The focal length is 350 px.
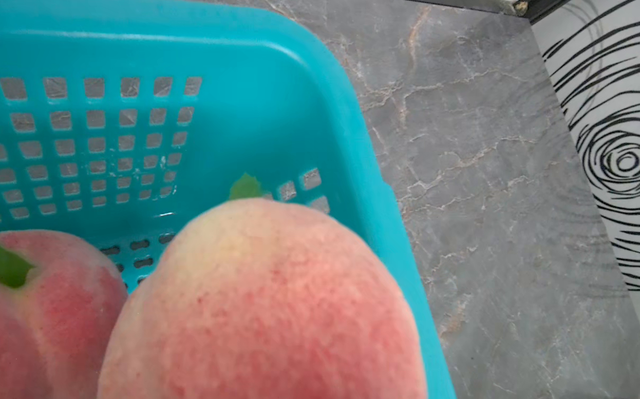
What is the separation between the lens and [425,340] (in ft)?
0.41

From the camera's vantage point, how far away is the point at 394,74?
333 mm

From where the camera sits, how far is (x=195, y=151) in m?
0.15

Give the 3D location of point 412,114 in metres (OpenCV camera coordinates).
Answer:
(0.075, -0.068, 0.332)

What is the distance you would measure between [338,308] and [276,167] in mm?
89

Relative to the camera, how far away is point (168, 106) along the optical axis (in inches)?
4.72

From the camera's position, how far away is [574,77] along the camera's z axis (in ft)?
1.77

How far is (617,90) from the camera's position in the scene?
1.673 ft

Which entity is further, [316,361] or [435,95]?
[435,95]

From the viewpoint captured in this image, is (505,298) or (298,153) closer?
(298,153)

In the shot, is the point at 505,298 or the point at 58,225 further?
the point at 505,298

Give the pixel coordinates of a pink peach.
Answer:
(263, 365)

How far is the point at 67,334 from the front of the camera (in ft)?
0.30

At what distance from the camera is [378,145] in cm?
29.8

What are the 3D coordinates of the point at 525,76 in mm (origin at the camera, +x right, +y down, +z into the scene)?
(222, -128, 462)

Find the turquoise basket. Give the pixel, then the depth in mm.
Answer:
[76, 24], 84 mm

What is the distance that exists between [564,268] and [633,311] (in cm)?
12.5

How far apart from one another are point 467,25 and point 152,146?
390 mm

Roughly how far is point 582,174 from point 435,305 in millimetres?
299
